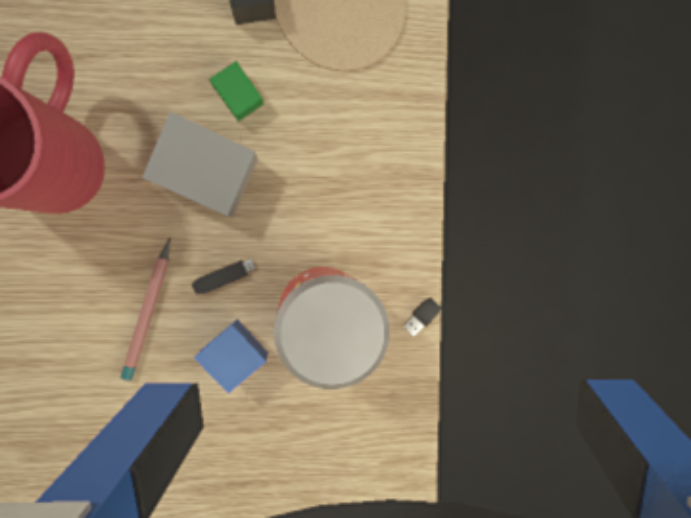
<question>Find the depth of the block at 200,165. Tell me briefly.</question>
<answer>Looks like 39.2 centimeters.</answer>
<question>Need depth of the plug at 223,277 from the camera. Tell me briefly.</question>
<answer>42.4 centimeters from the camera.</answer>
<question>Could you estimate how far the cube at 233,355 is from the camera? Tell me briefly.</question>
<answer>The depth is 39.7 centimeters.</answer>
<question>Tell me how far into the scene the can at 331,329 sits, measured from the camera. Tell me briefly.</question>
<answer>Looks like 31.5 centimeters.</answer>
<question>What depth does the camera see the pen at 146,313 at? Tell me briefly.</question>
<answer>It's 41.8 centimeters away.</answer>
<question>Tell me: the spot at pixel 139,64 or the spot at pixel 630,68, which is nearer the camera? Tell me briefly.</question>
<answer>The spot at pixel 139,64, by the look of it.</answer>
<question>Work out how far the spot at pixel 292,152 is from the camera's viewpoint. Tell me briefly.</question>
<answer>43.2 centimeters.</answer>
